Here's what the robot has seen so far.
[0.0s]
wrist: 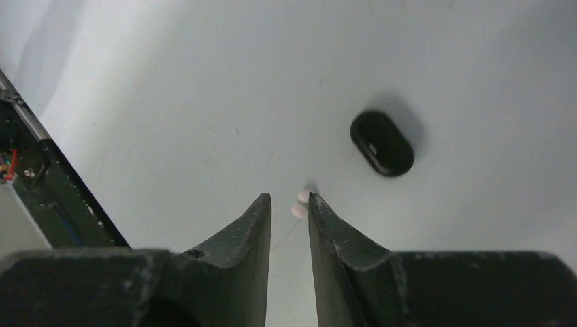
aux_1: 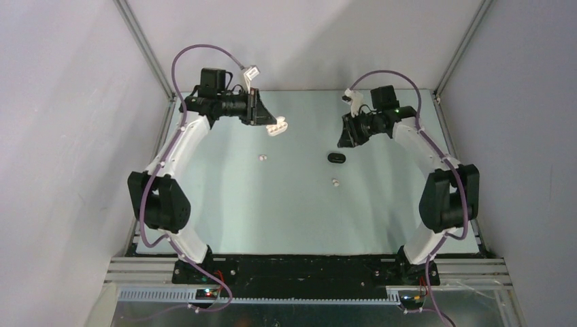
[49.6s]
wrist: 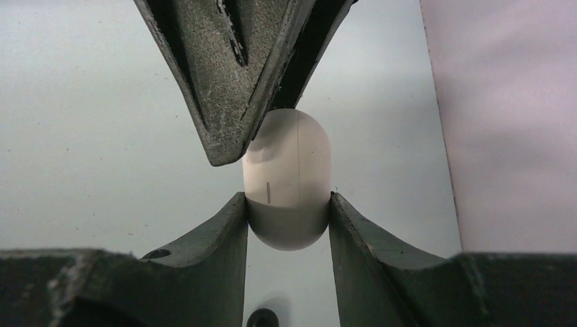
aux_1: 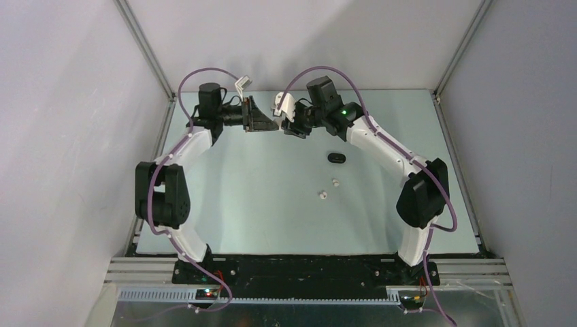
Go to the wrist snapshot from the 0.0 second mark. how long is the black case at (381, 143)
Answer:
about 6.5cm
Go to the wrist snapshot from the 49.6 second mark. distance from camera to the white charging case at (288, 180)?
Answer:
about 12.4cm
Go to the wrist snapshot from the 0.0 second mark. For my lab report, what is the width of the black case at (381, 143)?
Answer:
about 3.8cm
